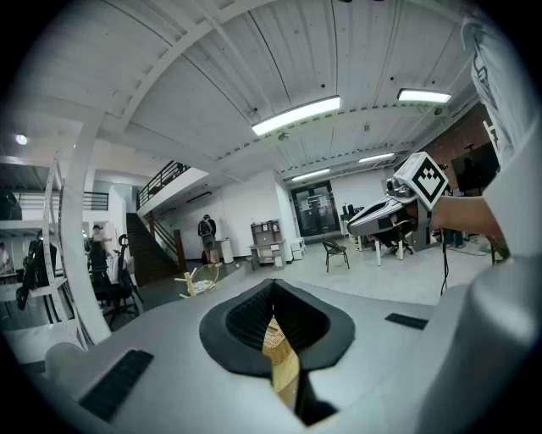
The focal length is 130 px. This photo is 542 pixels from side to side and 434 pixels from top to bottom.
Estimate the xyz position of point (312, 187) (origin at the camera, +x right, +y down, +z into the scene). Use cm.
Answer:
(177.1, -128.8, 550.6)

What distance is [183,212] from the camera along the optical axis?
4716 millimetres

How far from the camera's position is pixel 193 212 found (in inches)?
178.06

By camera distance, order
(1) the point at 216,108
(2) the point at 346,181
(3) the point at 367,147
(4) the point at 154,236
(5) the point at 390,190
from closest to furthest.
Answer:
(5) the point at 390,190
(1) the point at 216,108
(3) the point at 367,147
(4) the point at 154,236
(2) the point at 346,181

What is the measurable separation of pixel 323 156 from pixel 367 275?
132.78 inches

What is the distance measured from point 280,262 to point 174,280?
2.66m

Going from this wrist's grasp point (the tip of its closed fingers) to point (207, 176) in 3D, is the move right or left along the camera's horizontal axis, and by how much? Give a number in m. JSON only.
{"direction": "left", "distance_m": 1.597}

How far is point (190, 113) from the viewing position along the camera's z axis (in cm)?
130.3

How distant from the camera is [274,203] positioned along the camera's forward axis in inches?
141.64

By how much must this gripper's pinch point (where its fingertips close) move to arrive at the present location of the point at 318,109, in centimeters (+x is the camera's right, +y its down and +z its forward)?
(56.0, -138.9, 116.3)

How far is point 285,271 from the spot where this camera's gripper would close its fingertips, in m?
3.19

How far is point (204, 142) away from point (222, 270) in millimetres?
2934

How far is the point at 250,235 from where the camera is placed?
3823 mm

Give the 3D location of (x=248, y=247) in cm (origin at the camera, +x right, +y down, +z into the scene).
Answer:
(-67.9, 87.1, 353.6)

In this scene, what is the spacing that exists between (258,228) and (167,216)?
15.913 feet

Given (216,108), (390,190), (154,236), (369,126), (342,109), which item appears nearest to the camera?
(390,190)

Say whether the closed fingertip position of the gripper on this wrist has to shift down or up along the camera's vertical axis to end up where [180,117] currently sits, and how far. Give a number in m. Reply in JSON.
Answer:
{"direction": "up", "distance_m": 1.454}

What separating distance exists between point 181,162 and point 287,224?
3.16 meters

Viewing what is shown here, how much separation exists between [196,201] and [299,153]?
384.2cm

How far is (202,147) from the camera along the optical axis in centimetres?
210.0

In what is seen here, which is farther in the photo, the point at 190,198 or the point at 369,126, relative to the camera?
the point at 190,198

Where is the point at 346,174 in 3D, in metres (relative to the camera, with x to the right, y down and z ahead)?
(3.140, -1.790, 4.820)

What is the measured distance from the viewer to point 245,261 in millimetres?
3557

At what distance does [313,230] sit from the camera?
18.061 feet

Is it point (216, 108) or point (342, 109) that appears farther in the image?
point (342, 109)

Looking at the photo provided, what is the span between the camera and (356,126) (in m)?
2.20

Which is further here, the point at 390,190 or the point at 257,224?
the point at 257,224
